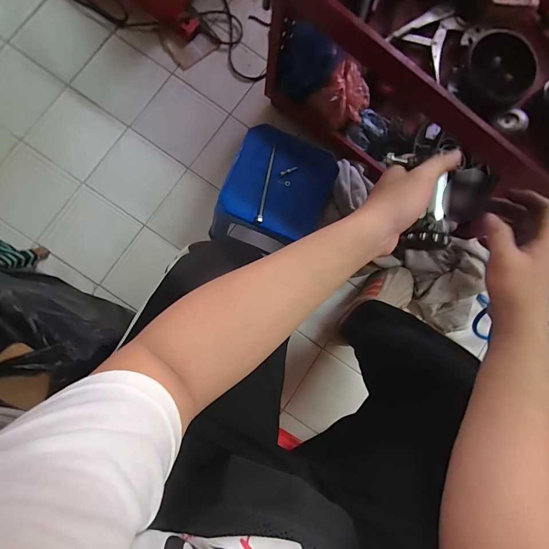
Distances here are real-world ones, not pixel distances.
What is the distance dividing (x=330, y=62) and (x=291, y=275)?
74.4cm

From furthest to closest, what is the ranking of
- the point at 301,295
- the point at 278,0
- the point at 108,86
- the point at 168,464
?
the point at 108,86
the point at 278,0
the point at 301,295
the point at 168,464

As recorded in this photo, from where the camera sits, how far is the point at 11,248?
0.790m

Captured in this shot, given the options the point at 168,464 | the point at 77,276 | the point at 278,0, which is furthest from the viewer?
the point at 77,276

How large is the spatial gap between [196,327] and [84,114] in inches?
37.06

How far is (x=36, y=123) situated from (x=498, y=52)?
3.732ft

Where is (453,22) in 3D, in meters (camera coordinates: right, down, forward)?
(0.344, -0.487, 0.634)

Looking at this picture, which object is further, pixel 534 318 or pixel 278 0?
pixel 278 0

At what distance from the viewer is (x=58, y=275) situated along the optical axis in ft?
2.804

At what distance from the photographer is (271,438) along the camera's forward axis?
0.424m

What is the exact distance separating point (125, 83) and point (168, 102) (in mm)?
143

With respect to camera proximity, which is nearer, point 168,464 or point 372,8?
point 168,464

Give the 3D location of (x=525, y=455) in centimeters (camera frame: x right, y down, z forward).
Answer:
(23.3, 16.7, 30.4)

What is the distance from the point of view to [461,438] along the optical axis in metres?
0.355

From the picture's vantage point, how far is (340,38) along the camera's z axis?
720 millimetres

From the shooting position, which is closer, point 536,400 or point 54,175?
point 536,400

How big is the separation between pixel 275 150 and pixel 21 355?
0.618 meters

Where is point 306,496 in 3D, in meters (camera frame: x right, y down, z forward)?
(0.031, 0.215, 0.318)

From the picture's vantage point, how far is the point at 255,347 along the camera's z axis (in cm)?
29.9

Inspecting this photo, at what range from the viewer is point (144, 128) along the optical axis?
959mm

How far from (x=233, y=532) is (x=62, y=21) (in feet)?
4.504

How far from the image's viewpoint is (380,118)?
2.886 feet

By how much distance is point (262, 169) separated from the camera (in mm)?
687
